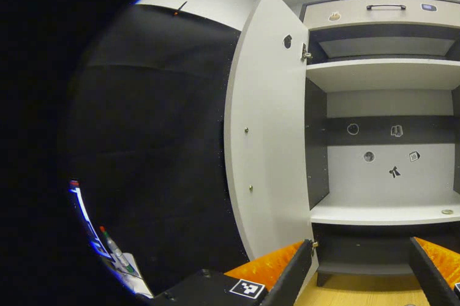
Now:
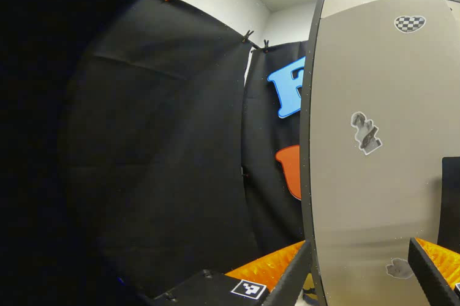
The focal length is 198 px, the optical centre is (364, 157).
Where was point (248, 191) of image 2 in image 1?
hidden
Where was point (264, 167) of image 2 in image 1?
hidden
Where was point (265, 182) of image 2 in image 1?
hidden
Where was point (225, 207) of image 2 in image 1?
hidden
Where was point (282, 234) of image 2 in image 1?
hidden
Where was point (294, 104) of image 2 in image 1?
hidden
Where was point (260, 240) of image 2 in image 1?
hidden
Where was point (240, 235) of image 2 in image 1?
hidden
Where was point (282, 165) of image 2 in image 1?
hidden
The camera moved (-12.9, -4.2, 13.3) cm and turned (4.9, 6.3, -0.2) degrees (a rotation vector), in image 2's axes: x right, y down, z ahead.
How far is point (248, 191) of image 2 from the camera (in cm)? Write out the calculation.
In image 1: hidden, so can't triangulate
Depth ≈ 82.4 cm
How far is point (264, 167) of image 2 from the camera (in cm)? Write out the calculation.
In image 1: hidden, so can't triangulate
Depth ≈ 85.5 cm
